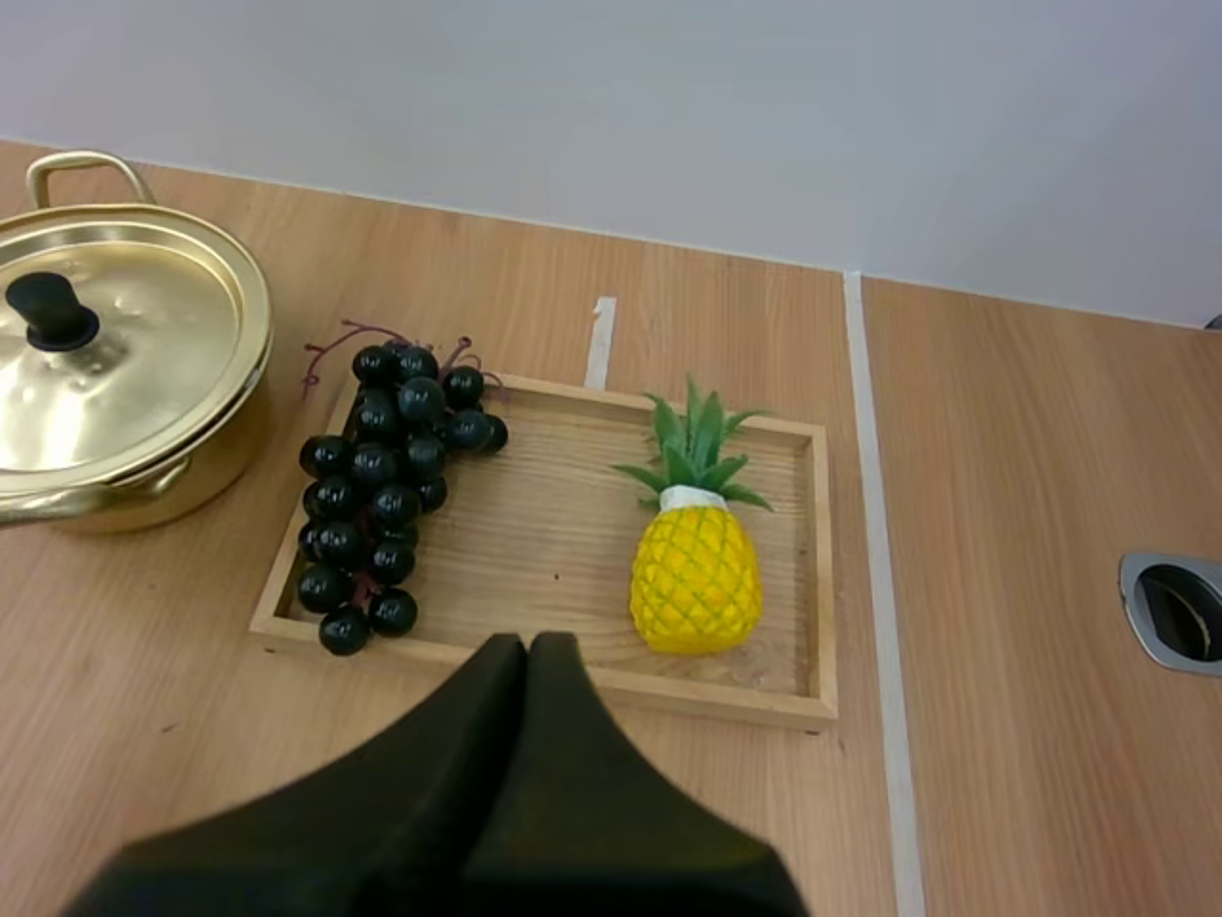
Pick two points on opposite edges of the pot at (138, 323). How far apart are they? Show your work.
Physical span ~ 18.4 cm
Opposite edges: (135, 170), (135, 528)
Span in pixels = 528 - 170 = 358 px
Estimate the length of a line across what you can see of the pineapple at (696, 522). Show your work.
Physical span ~ 11.4 cm
Opposite edges: (686, 412), (709, 651)
Span in pixels = sqrt((709 - 686)**2 + (651 - 412)**2) = 240 px
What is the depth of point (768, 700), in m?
0.33
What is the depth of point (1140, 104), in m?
0.39
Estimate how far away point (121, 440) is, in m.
0.31
